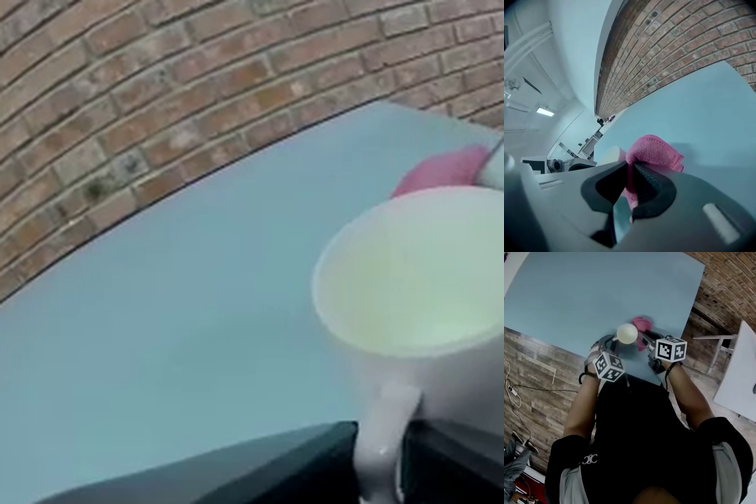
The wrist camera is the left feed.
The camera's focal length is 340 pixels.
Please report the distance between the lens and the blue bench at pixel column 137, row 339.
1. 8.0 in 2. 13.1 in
2
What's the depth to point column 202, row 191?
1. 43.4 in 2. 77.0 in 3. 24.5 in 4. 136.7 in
3
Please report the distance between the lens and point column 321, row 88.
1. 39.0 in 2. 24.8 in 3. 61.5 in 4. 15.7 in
2
